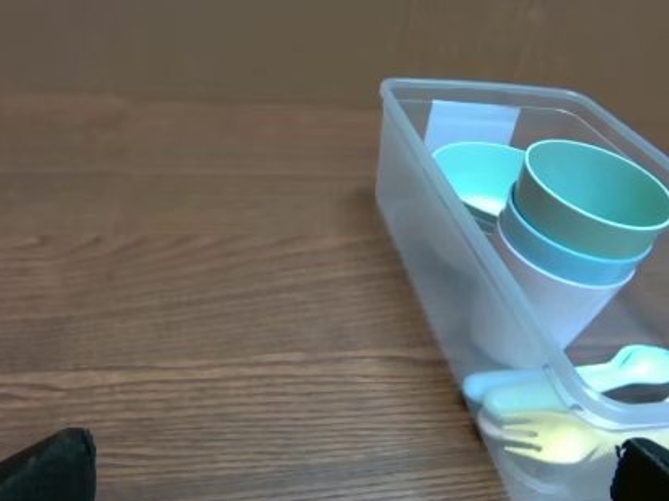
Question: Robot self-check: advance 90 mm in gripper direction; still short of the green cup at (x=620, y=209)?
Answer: Yes

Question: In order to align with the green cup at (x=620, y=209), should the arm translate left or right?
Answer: right

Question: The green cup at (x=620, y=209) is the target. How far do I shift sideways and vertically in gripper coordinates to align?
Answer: Right by 144 mm; down by 26 mm

